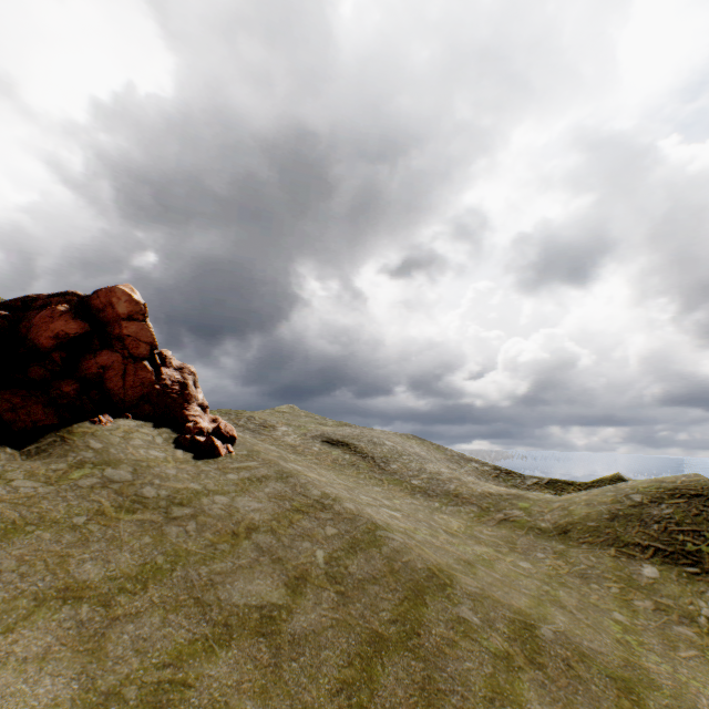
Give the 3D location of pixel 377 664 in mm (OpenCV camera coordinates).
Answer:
(644, 8775, 10047)

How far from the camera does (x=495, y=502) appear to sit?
30.6 m

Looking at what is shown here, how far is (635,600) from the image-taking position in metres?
18.2

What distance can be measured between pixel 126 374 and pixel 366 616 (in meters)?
18.5

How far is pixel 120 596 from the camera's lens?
9.95 metres

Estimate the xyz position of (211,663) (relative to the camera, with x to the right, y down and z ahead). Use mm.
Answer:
(-3626, 7799, 8961)

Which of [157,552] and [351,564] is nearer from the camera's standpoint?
[157,552]

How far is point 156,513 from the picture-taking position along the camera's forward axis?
538 inches

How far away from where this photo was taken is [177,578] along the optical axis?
11.1m

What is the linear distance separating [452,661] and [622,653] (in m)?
8.06

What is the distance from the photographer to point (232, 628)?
10.0 metres

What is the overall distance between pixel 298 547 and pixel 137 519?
607 centimetres

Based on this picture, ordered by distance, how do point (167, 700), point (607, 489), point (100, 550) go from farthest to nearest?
point (607, 489), point (100, 550), point (167, 700)

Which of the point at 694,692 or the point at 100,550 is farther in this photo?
the point at 694,692

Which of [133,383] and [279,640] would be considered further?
[133,383]

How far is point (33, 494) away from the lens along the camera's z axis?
12.6 m

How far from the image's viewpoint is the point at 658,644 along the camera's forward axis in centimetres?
1487

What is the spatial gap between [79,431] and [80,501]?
5756 mm

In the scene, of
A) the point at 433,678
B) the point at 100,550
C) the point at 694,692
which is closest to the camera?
the point at 433,678

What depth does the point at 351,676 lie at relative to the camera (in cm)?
956

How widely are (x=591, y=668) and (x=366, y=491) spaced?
1665 cm

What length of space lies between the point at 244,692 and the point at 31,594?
19.7 feet

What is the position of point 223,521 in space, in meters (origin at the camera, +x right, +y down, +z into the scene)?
(-5.33, 6.77, 14.40)
